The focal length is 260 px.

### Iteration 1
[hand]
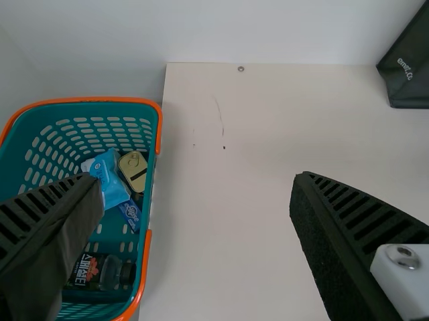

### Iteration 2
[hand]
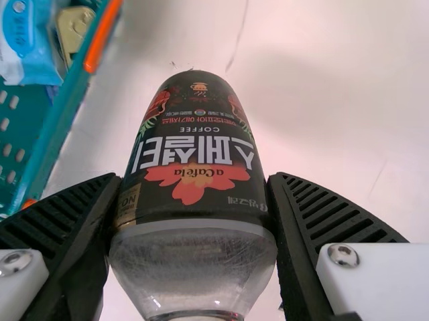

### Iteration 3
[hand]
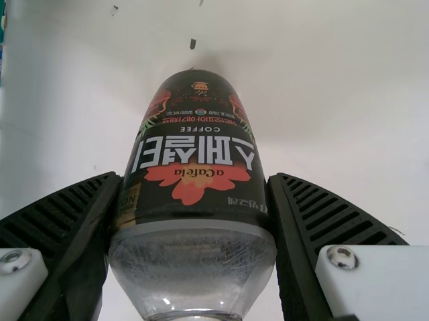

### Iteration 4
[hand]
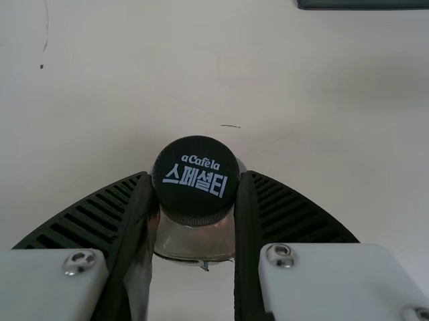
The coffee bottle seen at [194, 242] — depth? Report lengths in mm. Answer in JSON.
{"estimate_mm": 127}
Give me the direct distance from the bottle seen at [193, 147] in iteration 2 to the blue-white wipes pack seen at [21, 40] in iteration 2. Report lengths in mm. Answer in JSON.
{"estimate_mm": 363}
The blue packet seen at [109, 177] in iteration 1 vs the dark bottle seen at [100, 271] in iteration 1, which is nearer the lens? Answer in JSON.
{"estimate": "dark bottle"}
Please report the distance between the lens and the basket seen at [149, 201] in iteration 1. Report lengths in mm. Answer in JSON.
{"estimate_mm": 388}
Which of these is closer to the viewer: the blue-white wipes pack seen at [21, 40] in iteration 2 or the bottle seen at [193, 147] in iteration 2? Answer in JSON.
{"estimate": "bottle"}
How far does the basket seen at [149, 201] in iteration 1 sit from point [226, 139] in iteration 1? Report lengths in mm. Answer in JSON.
{"estimate_mm": 194}
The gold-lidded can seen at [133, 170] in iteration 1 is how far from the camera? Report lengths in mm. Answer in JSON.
{"estimate_mm": 575}
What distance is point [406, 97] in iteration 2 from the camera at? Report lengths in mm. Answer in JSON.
{"estimate_mm": 316}
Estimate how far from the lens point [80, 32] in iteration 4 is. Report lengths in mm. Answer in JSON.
{"estimate_mm": 357}
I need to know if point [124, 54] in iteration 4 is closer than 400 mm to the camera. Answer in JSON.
{"estimate": true}
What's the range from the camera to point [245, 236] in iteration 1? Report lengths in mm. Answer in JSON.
{"estimate_mm": 424}
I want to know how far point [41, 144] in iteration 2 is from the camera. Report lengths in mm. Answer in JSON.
{"estimate_mm": 215}
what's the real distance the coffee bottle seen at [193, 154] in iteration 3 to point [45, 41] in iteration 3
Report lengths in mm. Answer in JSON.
{"estimate_mm": 160}
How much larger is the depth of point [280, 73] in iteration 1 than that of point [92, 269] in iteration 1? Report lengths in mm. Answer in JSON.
{"estimate_mm": 124}
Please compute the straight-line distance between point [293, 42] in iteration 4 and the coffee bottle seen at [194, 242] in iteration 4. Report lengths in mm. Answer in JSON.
{"estimate_mm": 329}
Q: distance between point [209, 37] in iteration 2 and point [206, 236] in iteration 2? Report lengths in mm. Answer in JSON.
{"estimate_mm": 250}
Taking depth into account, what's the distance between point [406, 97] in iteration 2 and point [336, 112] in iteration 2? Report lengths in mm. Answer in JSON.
{"estimate_mm": 93}
